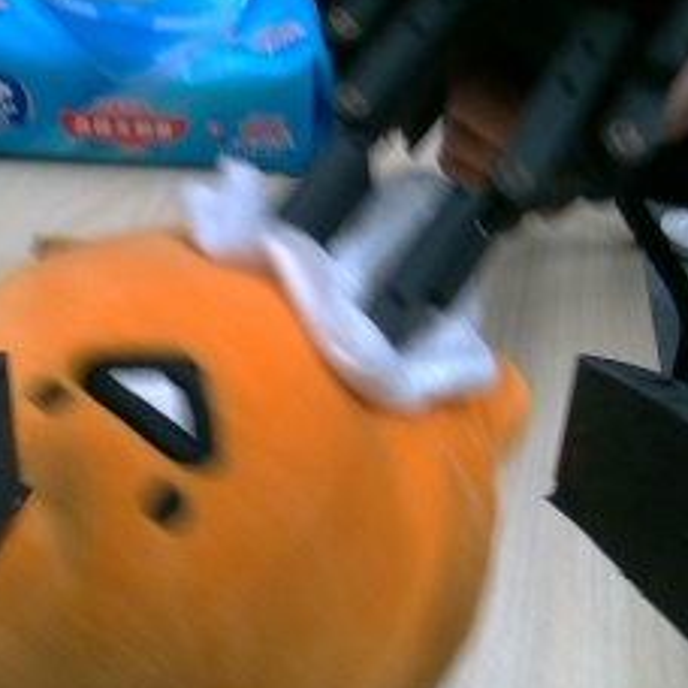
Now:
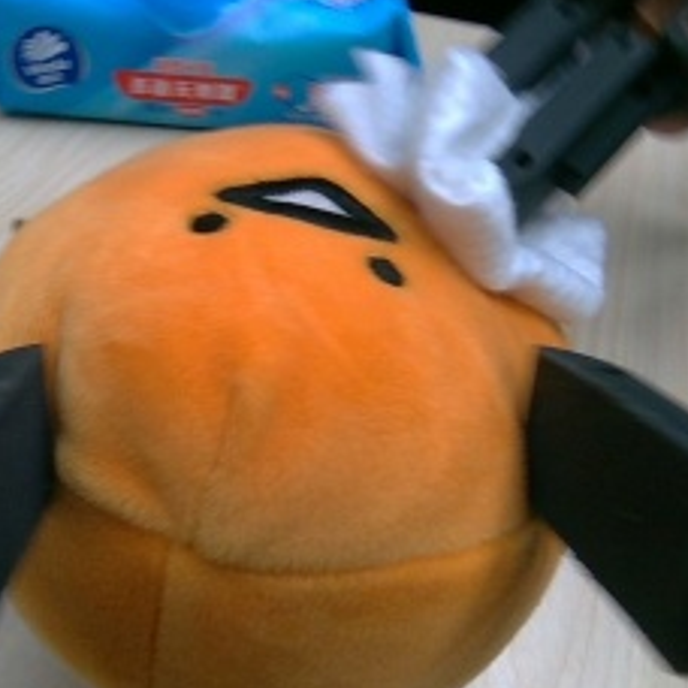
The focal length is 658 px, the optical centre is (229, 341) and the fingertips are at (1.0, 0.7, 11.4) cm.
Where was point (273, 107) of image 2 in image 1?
[207, 143]
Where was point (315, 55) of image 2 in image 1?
[244, 96]
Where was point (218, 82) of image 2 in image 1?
[156, 122]
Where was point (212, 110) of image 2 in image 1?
[151, 147]
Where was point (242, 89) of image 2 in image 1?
[178, 127]
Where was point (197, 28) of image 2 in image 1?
[134, 73]
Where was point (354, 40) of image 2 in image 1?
[278, 82]
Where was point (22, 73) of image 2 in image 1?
out of view
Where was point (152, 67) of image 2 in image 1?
[94, 108]
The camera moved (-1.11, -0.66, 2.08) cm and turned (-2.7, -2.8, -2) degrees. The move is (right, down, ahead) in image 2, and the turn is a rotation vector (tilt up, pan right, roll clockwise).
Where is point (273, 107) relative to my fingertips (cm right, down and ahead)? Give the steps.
Match in image 1: (207, 143)
Lens distortion: small
Without the rotation = (207, 143) rotated by (2.7, 2.8, 2) degrees = (247, 109)
Disparity in x = 247 - 273 = -26 px
Pixels from centre = 247 - 229 = 18 px
Depth = (focal length * move right - pixels from centre * move ahead) / disparity = (658 * (-1.11) - 18 * 2.08) / (-26) = (-730.38 - 37.44) / (-26) = -767.82 / (-26) = 29.5 cm
Right of the camera = (x - centre x) * depth / focal length = (273 - 229) * 29.5 / 658 = 2.0 cm
Down from the camera = (y - centre y) * depth / focal length = (107 - 341) * 29.5 / 658 = -10.5 cm
Offset = (right, down, depth) - fingertips = (2.0, -10.5, 29.5) - (1.0, 0.7, 11.4) = (1.0, -11.2, 18.1) cm
If I closed now, would that point be between the fingertips? no
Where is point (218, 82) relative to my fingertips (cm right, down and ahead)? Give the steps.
Match in image 1: (156, 122)
Lens distortion: small
Without the rotation = (156, 122) rotated by (2.7, 2.8, 2) degrees = (196, 86)
Disparity in x = 196 - 218 = -22 px
Pixels from centre = 196 - 229 = -33 px
Depth = (focal length * move right - pixels from centre * move ahead) / disparity = (658 * (-1.11) - (-33) * 2.08) / (-22) = (-730.38 - (-68.64)) / (-22) = -661.74 / (-22) = 30.1 cm
Right of the camera = (x - centre x) * depth / focal length = (218 - 229) * 30.1 / 658 = -0.5 cm
Down from the camera = (y - centre y) * depth / focal length = (82 - 341) * 30.1 / 658 = -11.8 cm
Offset = (right, down, depth) - fingertips = (-0.5, -11.8, 30.1) - (1.0, 0.7, 11.4) = (-1.5, -12.5, 18.7) cm
If I closed now, would that point be between the fingertips? no
